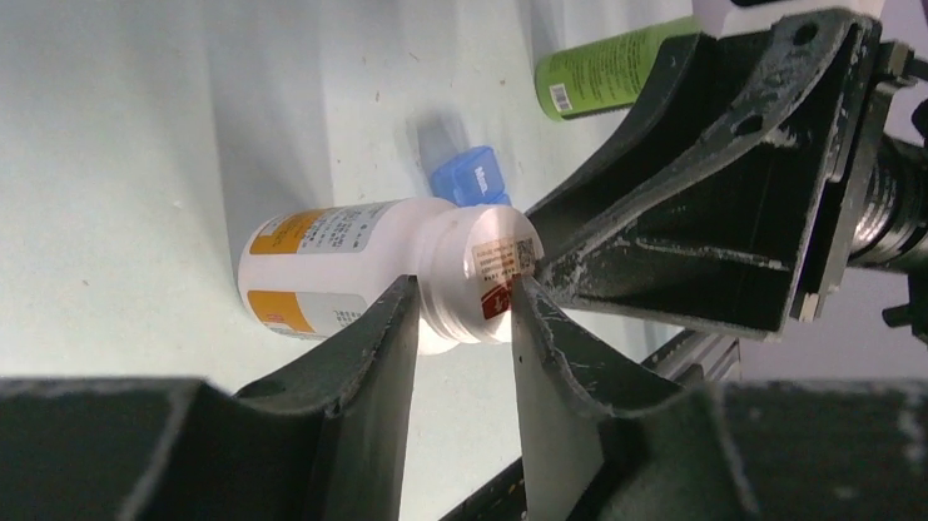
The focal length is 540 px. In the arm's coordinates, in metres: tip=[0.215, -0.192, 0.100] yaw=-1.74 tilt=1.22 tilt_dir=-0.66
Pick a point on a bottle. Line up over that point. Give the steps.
Bottle: at (324, 257)
Where the gripper would land: (465, 290)
Offset right in the image ≈ -0.013 m
Offset up in the image ≈ 0.010 m
Image right, in the arm's axes = (cos(yaw), sin(yaw)) = (cos(-1.74), sin(-1.74)) = (-0.168, -0.986)
Image up, in the arm's axes = (-sin(yaw), cos(yaw)) = (0.986, -0.168)
Move = offset right · image right + offset up · image up = -0.013 · (-0.168, -0.986) + 0.010 · (0.986, -0.168) = (0.012, 0.011) m
New position = tip + move = (0.215, -0.192) + (0.012, 0.011) = (0.227, -0.181) m
Distance to move = √(0.012² + 0.011²) = 0.016 m
Already lined up (within 0.02 m)? 0.016 < 0.02, so yes
